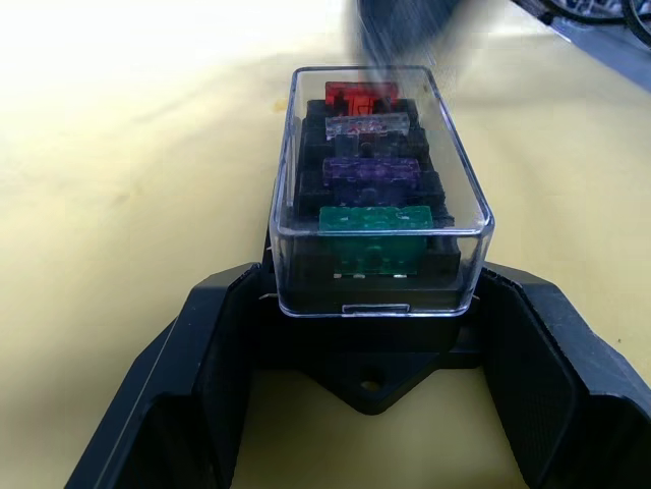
**Question:** How far does the camera sit from the spot at column 234, row 284, in centimeters?
**Answer:** That's 7.5 cm.

**Question:** Tell me the distance from the camera to the spot at column 480, row 253. I need it in centimeters.
**Answer:** 7.3 cm or so.

**Question:** Please identify which of the spot at column 361, row 87 and the spot at column 341, row 454 is nearest the camera.
**Answer:** It looks like the spot at column 341, row 454 is nearer.

**Question:** For this image, determine the depth of the spot at column 381, row 163. I need it in centimeters.
**Answer:** Its depth is about 9.8 cm.

**Question:** From where the camera stands, is the spot at column 108, row 214 or the spot at column 366, row 285 closer?
**Answer:** The spot at column 366, row 285 is nearer.

